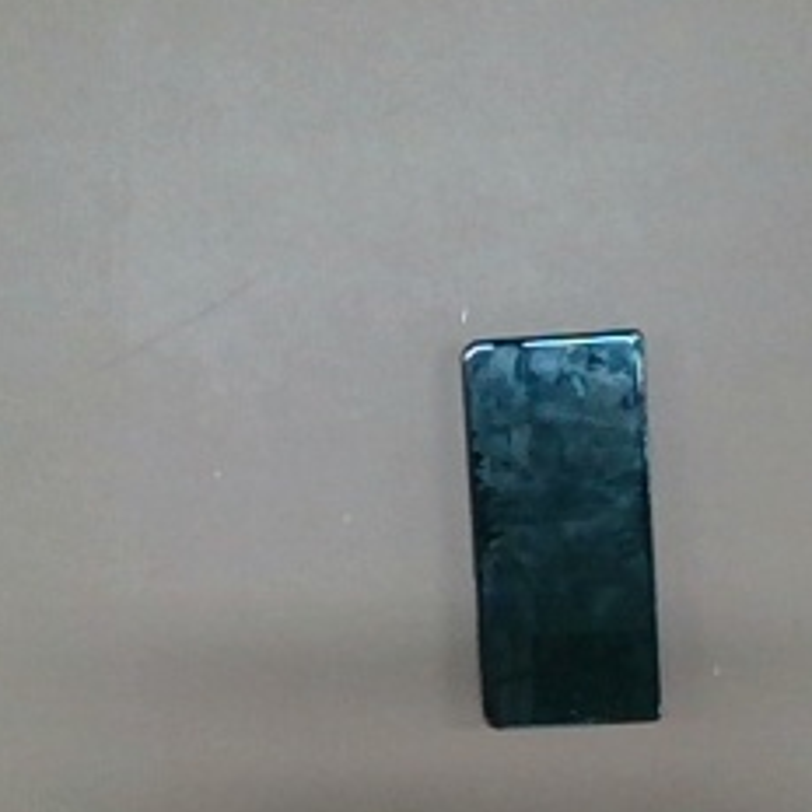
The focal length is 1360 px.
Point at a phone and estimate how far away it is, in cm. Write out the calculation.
Position in the image: (558, 404)
Opposite edges: (551, 337), (574, 722)
Span in pixels = √((574 - 551)² + (722 - 337)²) = 386 px
True span ≈ 15.3 cm
Distance = focal length × true span / span in pixels = 1360 × 15.3 / 386 = 53.9 cm
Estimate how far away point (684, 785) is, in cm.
55.8
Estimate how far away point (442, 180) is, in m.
0.53
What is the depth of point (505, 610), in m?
0.54
